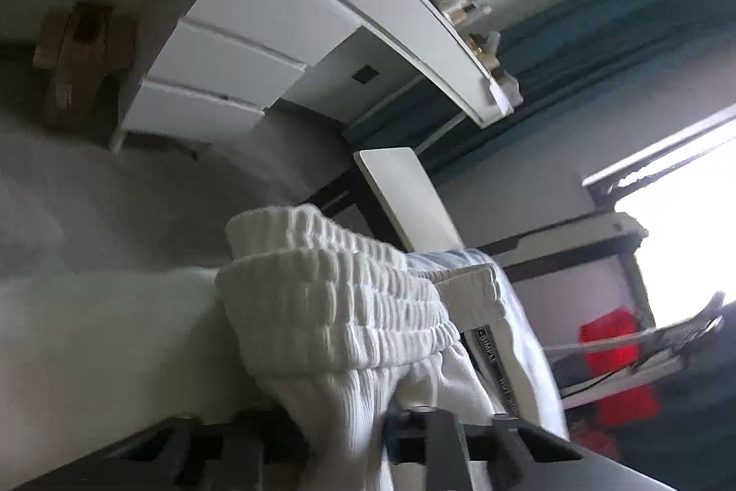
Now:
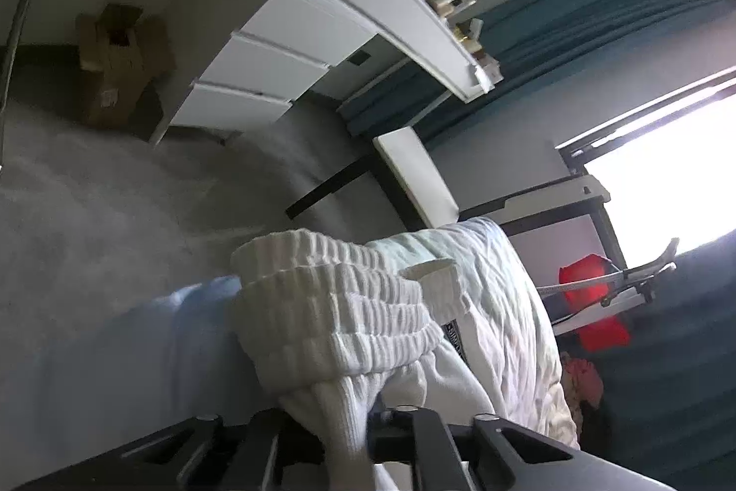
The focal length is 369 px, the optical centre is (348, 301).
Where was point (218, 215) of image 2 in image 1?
[172, 236]
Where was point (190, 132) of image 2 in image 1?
[157, 142]
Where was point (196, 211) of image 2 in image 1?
[147, 228]
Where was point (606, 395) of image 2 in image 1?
hidden
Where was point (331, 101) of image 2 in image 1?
[335, 124]
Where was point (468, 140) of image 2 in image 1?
[483, 171]
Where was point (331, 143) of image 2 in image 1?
[330, 168]
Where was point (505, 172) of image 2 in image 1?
[524, 209]
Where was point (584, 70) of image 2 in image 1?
[614, 94]
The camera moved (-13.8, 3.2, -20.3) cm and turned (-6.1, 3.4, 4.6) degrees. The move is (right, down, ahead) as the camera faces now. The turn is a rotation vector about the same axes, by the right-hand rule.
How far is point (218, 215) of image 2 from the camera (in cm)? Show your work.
In image 1: (172, 236)
Lens distortion: too large to triangulate
Estimated depth: about 102.1 cm
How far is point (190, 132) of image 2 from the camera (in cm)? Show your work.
In image 1: (157, 142)
Lens distortion: too large to triangulate
Estimated depth: about 102.5 cm
